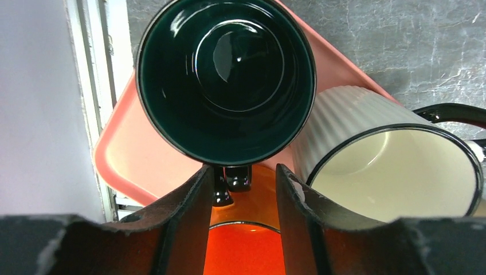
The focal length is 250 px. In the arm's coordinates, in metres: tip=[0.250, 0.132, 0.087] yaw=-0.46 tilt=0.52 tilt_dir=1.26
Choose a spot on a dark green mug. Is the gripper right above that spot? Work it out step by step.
Dark green mug: at (226, 81)
Spot straight below the gripper: (243, 169)
Gap right in the image ≈ -0.014 m
Gap up in the image ≈ 0.048 m
Image right, in the arm's axes = (cos(yaw), sin(yaw)) = (cos(-0.46), sin(-0.46)) = (0.896, -0.444)
Image up, in the arm's axes = (-sin(yaw), cos(yaw)) = (0.444, 0.896)
Move = gap right * image right + gap up * image up = -0.014 * (0.896, -0.444) + 0.048 * (0.444, 0.896) = (0.009, 0.049) m
New position = tip + move = (0.250, 0.132) + (0.009, 0.049) = (0.259, 0.181) m
Distance to move = sqrt(0.009^2 + 0.049^2) = 0.050 m
Lined up (within 0.02 m)? 0.050 >= 0.02, so no
